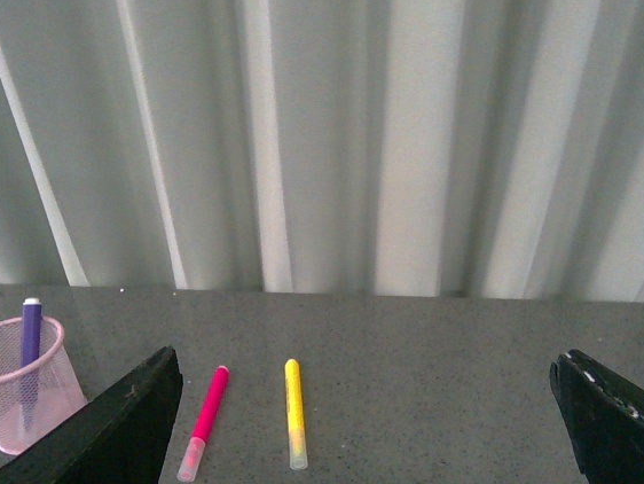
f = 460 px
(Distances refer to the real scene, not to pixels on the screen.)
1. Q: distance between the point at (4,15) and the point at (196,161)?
9.9 in
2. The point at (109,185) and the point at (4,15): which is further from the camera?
the point at (109,185)
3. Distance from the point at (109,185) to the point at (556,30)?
23.0 in
